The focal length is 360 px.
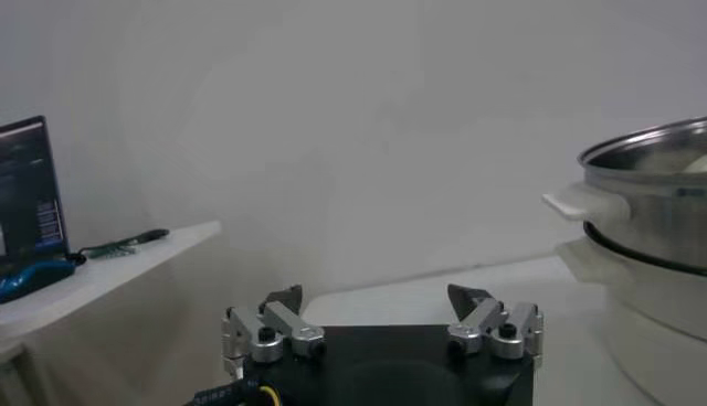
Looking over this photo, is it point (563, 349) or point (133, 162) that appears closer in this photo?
point (563, 349)

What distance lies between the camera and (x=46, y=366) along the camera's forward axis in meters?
0.940

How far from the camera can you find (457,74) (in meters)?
0.620

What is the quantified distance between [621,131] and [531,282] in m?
0.295

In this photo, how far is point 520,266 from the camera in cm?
65.9

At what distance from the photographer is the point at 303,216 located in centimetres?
73.1

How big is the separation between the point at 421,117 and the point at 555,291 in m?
0.358

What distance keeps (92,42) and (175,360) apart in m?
0.719

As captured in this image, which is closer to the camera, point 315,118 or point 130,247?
point 130,247

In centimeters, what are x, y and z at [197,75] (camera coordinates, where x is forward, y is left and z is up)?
(69.6, 30.9, 25.3)

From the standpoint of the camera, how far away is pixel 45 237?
0.618 m

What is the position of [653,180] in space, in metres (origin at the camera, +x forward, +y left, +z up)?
(0.259, -0.214, 0.019)

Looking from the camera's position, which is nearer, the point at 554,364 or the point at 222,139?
the point at 554,364

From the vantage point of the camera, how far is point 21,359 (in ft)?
3.109

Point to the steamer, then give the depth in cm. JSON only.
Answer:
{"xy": [653, 188], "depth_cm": 26.1}

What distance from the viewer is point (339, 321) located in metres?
0.620

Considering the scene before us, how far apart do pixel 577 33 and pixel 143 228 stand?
91.6 cm

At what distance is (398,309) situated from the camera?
61.1cm
